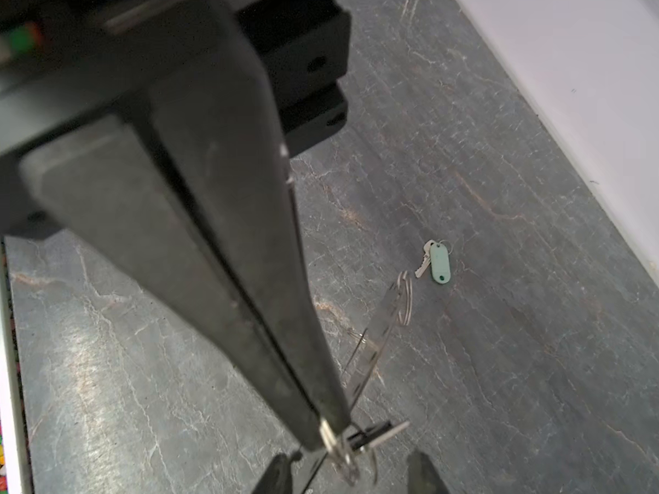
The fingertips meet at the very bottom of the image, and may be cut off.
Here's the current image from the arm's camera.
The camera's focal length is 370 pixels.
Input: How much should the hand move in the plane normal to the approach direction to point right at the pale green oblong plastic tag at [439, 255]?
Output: Right by 10.9 centimetres, then down by 9.7 centimetres
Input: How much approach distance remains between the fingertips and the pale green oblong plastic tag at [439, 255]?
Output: About 34.1 centimetres
